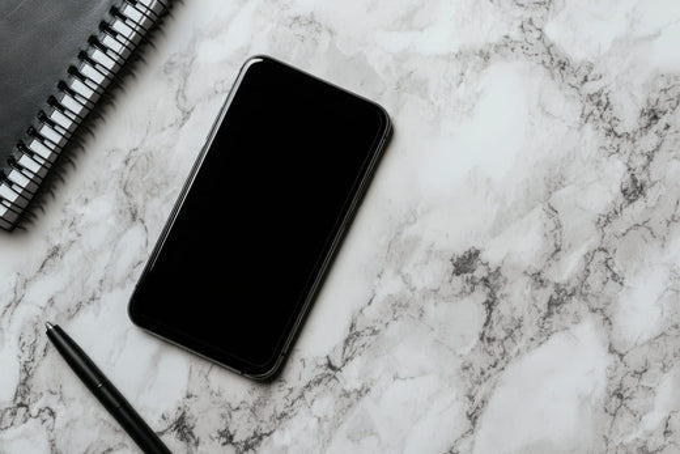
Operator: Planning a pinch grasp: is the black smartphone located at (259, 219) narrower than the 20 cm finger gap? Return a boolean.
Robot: true
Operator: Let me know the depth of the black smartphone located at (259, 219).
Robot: 56.9 cm
